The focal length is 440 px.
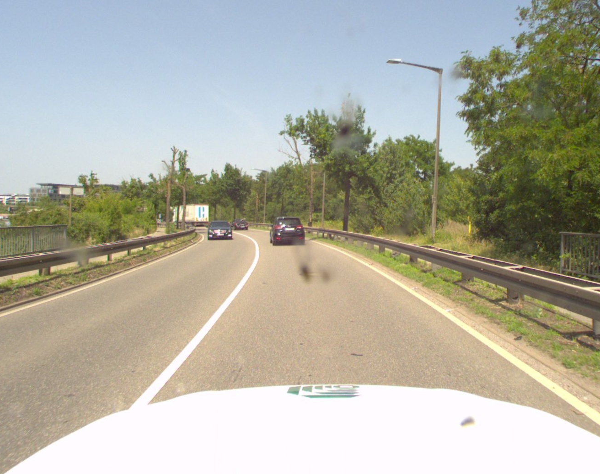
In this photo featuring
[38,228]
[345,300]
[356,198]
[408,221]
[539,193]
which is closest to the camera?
[345,300]

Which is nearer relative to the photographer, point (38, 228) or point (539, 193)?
point (539, 193)

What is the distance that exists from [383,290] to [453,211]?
2165cm

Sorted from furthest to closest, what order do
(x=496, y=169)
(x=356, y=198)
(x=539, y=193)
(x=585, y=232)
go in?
1. (x=356, y=198)
2. (x=496, y=169)
3. (x=539, y=193)
4. (x=585, y=232)

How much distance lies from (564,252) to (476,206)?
706 centimetres

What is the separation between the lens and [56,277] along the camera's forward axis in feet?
34.0

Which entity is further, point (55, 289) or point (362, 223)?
point (362, 223)

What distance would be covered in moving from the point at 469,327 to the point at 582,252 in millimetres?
5146

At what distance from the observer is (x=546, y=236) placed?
12785mm

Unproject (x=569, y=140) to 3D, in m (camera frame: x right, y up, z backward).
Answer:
(6.15, 2.18, -9.78)

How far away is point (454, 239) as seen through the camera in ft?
60.7

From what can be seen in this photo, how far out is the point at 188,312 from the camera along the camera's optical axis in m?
7.38

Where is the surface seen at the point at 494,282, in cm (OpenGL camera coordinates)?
(303, -70, -682)

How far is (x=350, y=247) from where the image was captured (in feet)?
63.6

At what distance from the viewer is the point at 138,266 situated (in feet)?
47.9

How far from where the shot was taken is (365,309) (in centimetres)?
731

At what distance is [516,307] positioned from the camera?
21.0ft

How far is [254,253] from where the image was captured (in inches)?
751

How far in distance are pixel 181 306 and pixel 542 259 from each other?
32.5 ft

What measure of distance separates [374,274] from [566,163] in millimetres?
5025

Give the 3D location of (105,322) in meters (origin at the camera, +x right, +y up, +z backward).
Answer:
(-2.93, -1.26, -6.90)

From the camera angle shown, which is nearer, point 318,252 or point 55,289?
point 55,289

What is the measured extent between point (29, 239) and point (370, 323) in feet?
42.8
